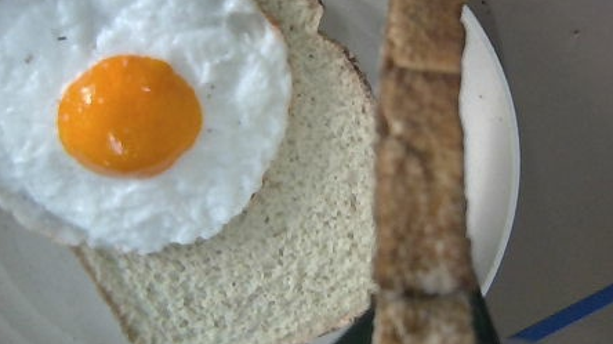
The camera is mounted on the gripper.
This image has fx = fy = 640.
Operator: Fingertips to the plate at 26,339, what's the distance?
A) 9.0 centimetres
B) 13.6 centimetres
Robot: B
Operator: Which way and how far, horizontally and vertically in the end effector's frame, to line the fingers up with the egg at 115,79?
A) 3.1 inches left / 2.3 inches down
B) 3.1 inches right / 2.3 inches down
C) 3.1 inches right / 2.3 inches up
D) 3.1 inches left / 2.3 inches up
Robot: D
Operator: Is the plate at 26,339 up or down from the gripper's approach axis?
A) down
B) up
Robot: A
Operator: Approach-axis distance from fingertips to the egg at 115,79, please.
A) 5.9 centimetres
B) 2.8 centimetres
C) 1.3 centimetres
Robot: C
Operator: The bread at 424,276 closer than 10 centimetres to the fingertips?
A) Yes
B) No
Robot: A
